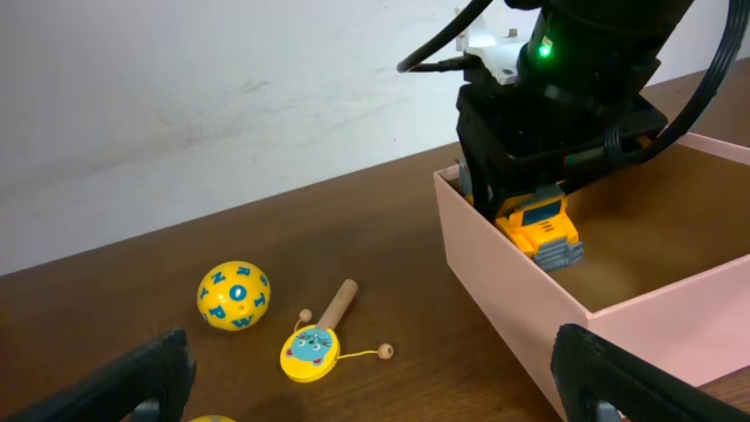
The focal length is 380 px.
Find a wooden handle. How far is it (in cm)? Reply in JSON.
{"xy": [342, 299], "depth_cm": 35.0}
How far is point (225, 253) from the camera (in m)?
0.496
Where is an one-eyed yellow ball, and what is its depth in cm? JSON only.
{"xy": [236, 286], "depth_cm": 33.1}
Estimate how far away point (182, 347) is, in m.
0.092
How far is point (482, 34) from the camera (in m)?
0.253
